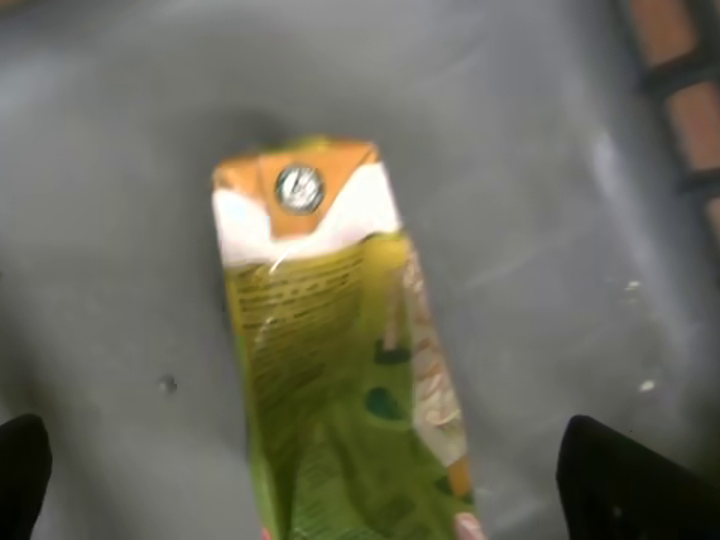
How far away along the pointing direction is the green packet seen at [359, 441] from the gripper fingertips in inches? 0.4 in
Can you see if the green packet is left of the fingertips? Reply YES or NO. NO
